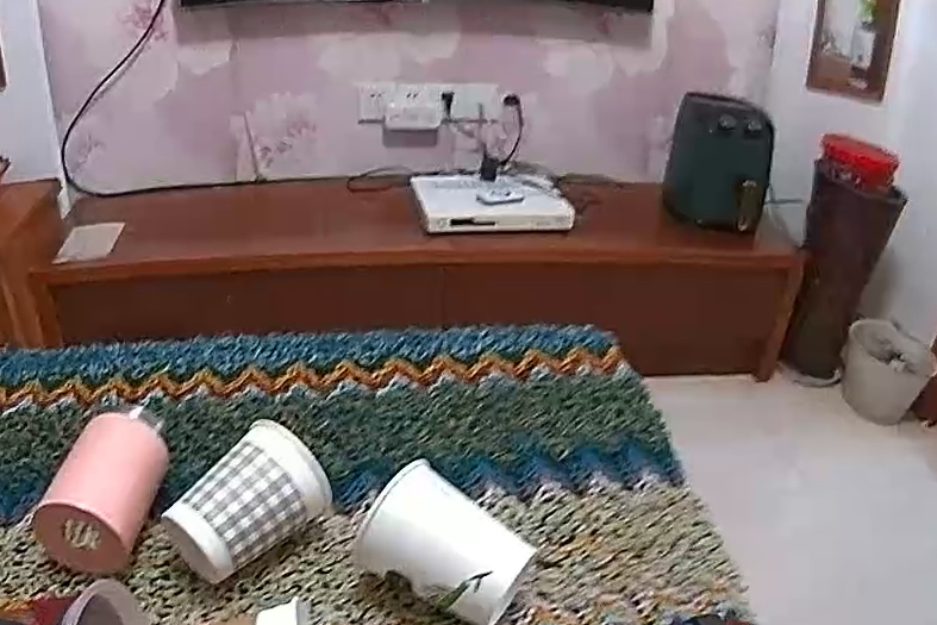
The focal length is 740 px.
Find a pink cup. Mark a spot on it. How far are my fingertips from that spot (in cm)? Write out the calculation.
Where the fingertips would meet: at (366, 614), depth ≈ 12.9 cm
Pink cup: at (94, 508), depth ≈ 40.7 cm
Ahead = object depth - fingertip depth = 40.7 - 12.9 = 27.8 cm
Right of the fingertips ≈ -15.6 cm
Down from the fingertips ≈ 2.0 cm
Straight-line distance = sqrt(ahead^2 + right^2 + down^2) = sqrt(27.8^2 + (-15.6)^2 + 2.0^2) = 31.9 cm
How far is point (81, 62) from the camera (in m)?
1.50
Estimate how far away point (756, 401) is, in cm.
161.8
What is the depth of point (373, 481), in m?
0.50
